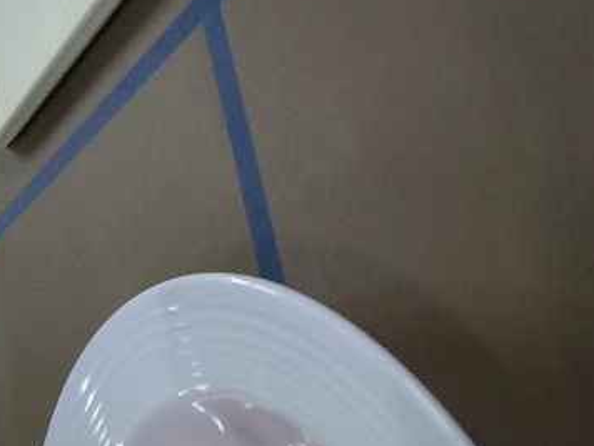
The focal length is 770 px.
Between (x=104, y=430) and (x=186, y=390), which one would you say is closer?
(x=186, y=390)

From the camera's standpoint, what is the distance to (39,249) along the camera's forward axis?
1.177ft

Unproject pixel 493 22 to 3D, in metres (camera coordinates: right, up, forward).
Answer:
(0.044, 0.045, 0.175)

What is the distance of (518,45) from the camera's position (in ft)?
0.56

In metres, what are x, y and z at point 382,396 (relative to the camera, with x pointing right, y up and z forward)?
(0.017, -0.034, 0.150)

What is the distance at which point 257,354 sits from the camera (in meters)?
0.18

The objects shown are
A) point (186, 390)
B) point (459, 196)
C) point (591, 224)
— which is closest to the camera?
point (591, 224)

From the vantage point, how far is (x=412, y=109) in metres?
0.19

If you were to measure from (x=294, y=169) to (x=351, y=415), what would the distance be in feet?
0.29

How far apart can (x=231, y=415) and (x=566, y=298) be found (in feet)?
0.30

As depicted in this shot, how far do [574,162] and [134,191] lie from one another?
7.08 inches

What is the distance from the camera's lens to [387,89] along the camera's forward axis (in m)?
0.20

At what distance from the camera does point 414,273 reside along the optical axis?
0.623ft

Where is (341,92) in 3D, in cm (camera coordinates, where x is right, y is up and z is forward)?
(1.2, 3.6, 21.1)

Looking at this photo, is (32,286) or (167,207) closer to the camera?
(167,207)

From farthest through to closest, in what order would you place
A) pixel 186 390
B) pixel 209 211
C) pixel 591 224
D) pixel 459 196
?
pixel 209 211 → pixel 186 390 → pixel 459 196 → pixel 591 224

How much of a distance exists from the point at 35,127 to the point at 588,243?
28.1 centimetres

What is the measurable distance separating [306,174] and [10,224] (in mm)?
220

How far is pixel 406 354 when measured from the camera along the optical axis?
0.626ft

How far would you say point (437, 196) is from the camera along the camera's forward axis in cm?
18.5

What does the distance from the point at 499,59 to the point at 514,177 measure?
0.089 ft

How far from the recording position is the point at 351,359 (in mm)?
156
